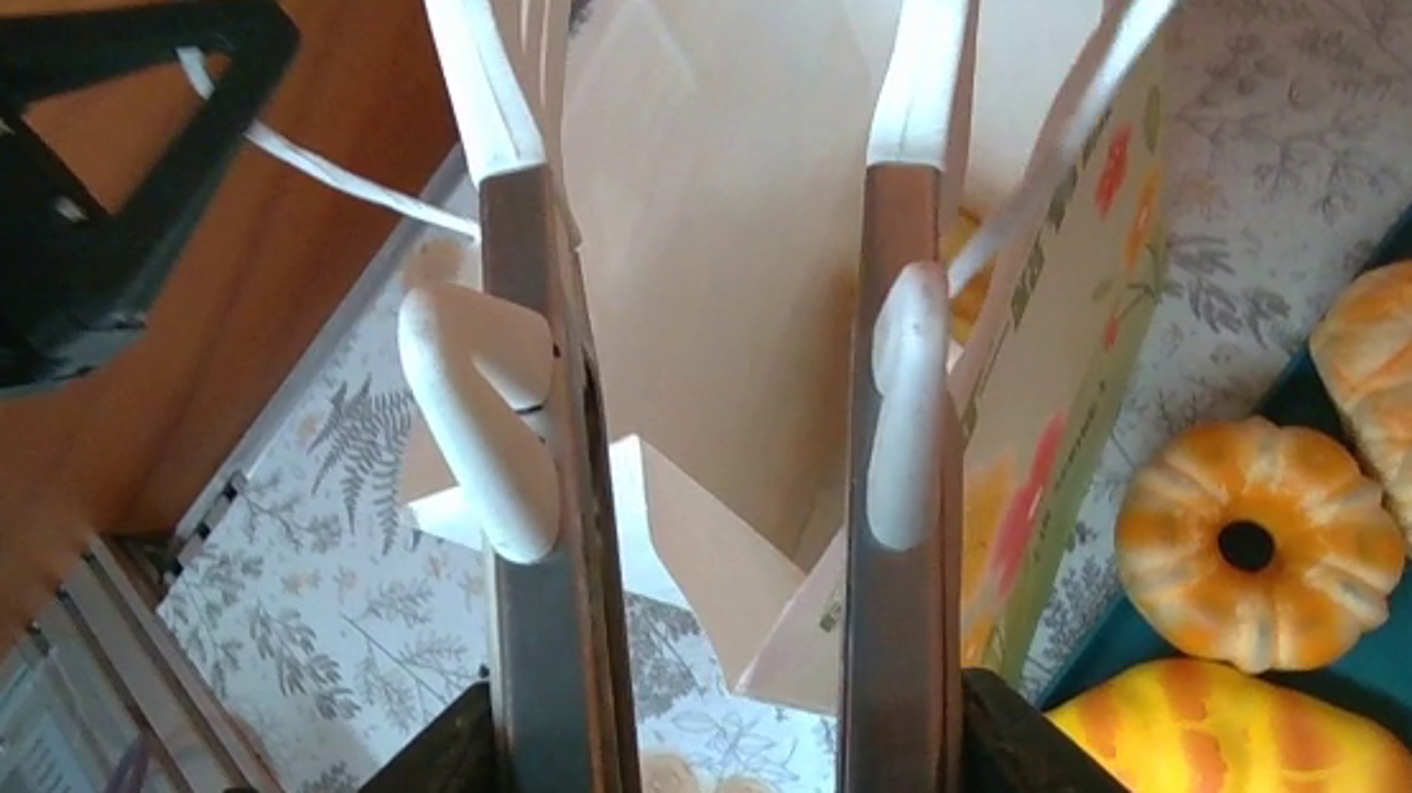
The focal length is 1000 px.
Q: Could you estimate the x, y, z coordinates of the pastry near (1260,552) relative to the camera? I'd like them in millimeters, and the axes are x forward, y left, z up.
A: (338, -188, -56)
